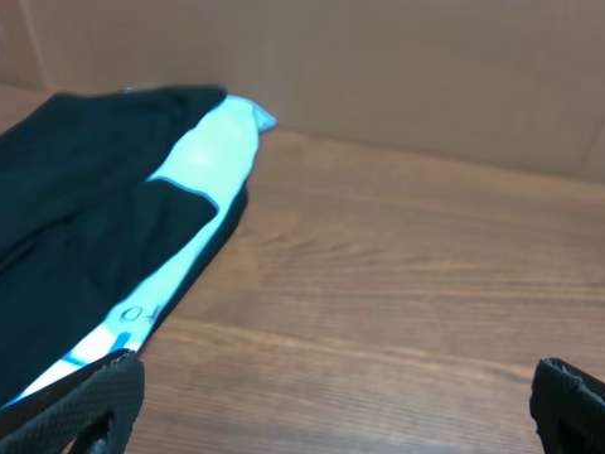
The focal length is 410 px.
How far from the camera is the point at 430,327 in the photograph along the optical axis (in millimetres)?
322

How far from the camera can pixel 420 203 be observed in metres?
0.477

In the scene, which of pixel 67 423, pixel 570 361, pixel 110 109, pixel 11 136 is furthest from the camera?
pixel 110 109

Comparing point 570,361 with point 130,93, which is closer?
point 570,361

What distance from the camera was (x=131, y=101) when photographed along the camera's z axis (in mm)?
537

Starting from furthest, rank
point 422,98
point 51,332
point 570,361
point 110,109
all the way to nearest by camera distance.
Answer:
point 422,98
point 110,109
point 570,361
point 51,332

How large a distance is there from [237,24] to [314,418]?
482 mm

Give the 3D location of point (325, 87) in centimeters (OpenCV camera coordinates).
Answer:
(3.4, -19.4, 57.0)

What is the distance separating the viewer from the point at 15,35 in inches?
22.98

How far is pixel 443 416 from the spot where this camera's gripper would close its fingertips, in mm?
206

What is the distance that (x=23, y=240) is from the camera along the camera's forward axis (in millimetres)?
299

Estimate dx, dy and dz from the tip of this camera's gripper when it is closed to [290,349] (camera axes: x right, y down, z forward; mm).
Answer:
(-16, 54, 199)

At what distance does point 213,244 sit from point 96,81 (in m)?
0.387

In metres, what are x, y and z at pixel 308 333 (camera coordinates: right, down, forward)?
(0.005, 0.080, 0.307)

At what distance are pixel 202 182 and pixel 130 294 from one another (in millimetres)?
148

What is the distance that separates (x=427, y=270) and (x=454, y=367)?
0.106 m

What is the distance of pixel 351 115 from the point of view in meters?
0.590

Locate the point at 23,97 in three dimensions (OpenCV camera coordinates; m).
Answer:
(-0.385, -0.179, 0.600)

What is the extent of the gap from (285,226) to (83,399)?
1.113ft

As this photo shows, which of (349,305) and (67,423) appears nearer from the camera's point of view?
(67,423)

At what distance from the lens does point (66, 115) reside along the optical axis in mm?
520

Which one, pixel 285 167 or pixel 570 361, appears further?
pixel 285 167

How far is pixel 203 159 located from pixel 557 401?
413 millimetres

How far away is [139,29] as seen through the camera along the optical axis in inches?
21.87

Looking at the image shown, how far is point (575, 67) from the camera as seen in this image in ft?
1.689

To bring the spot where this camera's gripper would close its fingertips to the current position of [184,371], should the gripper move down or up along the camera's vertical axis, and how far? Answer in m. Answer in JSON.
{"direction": "down", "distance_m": 0.060}

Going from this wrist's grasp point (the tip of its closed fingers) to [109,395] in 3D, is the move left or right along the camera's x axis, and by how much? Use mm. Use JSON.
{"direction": "left", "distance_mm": 47}
